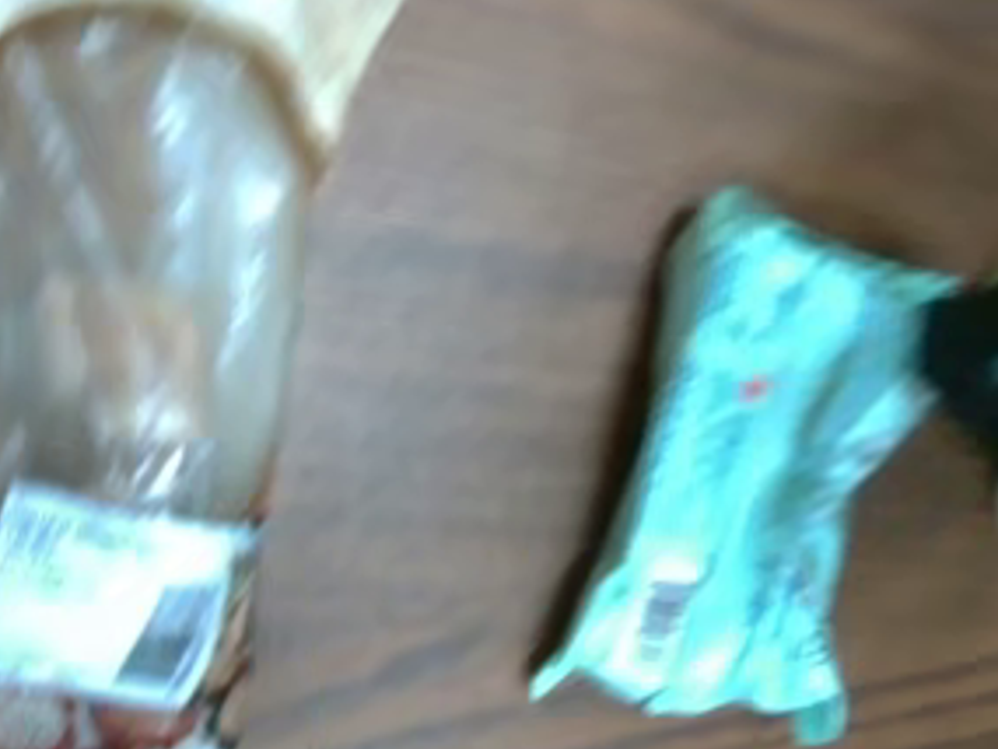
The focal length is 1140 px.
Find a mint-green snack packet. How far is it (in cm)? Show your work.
Position in the image: (789, 397)
Edges: (685, 715), (836, 245)
Apparent size = √((836 - 685)² + (715 - 245)²) = 494 px
True size ≈ 11.5 cm
Distance = focal length · true size / apparent size = 1140 · 11.5 / 494 = 26.5 cm
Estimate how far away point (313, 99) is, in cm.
22.6
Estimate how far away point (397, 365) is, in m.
0.26
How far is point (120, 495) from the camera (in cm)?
20.6
